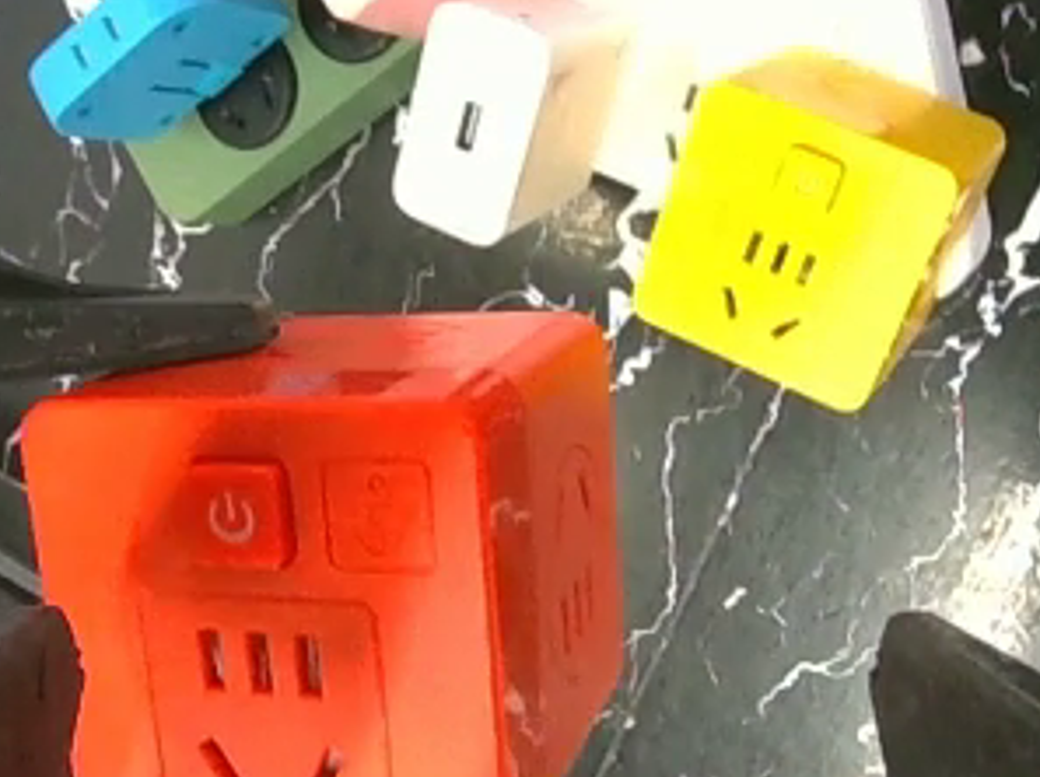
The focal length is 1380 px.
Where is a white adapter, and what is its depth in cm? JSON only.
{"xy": [520, 68], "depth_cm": 31.8}
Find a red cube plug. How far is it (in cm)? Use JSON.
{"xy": [330, 575], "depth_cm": 15.4}
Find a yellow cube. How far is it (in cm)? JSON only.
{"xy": [831, 176], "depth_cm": 28.7}
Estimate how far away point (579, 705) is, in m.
0.18
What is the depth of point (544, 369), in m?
0.17
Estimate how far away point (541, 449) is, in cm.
16.4
